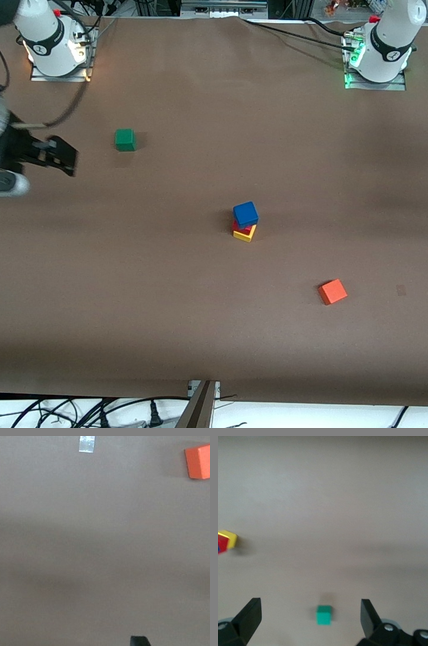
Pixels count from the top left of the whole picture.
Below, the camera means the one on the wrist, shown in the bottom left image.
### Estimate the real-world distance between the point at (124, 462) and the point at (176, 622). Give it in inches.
12.0 inches

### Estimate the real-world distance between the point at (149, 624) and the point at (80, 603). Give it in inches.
5.3 inches

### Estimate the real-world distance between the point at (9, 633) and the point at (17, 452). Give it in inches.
12.5 inches

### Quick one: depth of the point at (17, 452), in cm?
50.0 centimeters

